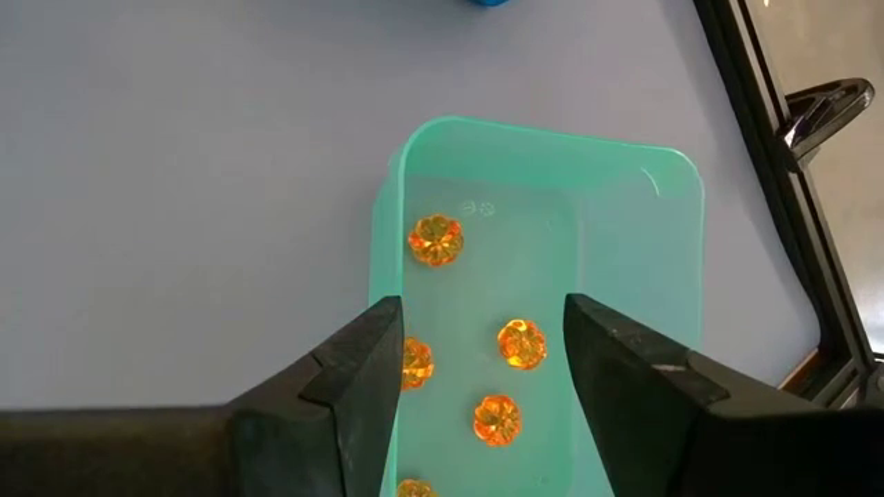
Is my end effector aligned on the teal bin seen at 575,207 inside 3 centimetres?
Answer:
No.
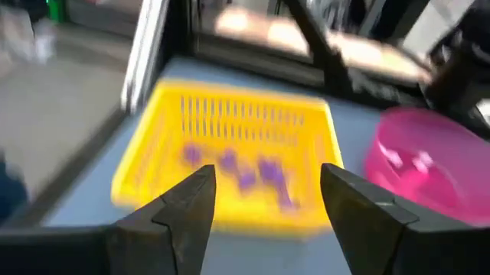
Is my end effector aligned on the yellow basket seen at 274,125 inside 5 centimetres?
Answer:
Yes.
